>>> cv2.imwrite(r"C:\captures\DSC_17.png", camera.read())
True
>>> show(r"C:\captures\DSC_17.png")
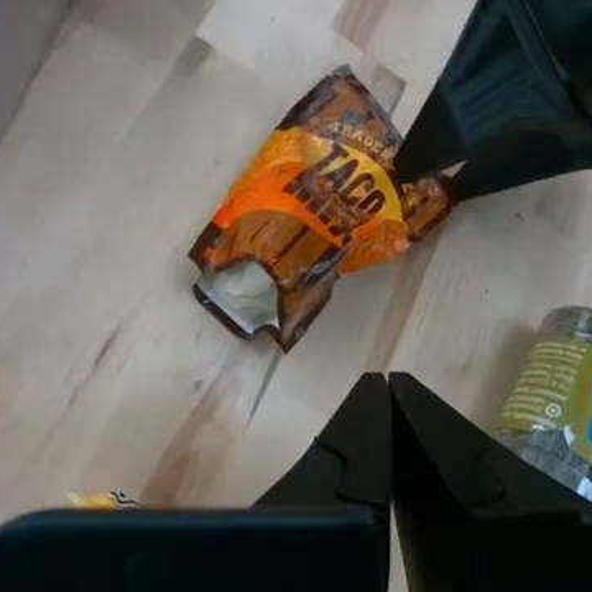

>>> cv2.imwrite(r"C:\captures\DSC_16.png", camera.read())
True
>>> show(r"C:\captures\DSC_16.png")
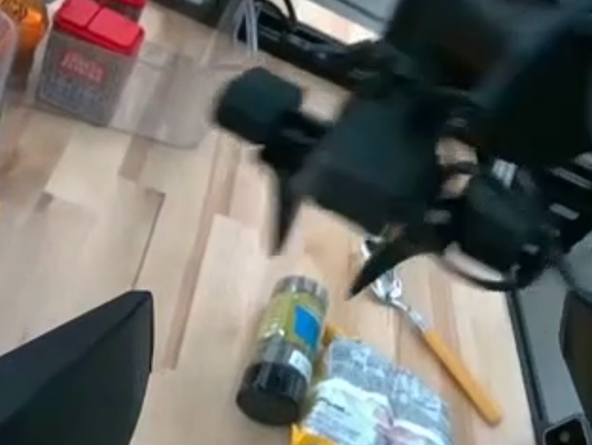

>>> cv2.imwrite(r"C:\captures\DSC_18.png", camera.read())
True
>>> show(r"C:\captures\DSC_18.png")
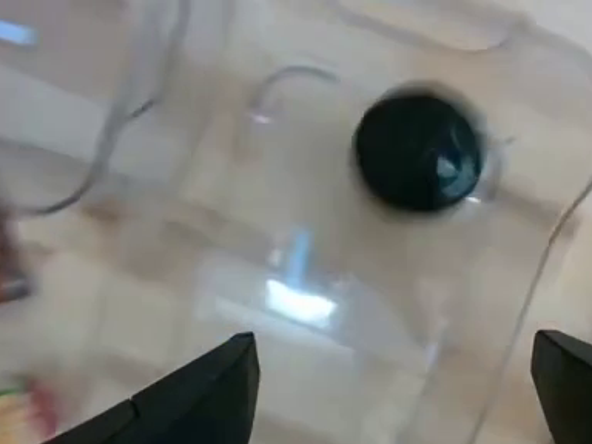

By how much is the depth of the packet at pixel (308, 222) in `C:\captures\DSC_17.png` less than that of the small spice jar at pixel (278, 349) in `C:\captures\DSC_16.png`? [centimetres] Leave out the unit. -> 23.0
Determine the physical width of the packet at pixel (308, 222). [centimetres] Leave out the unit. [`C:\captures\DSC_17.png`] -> 5.6
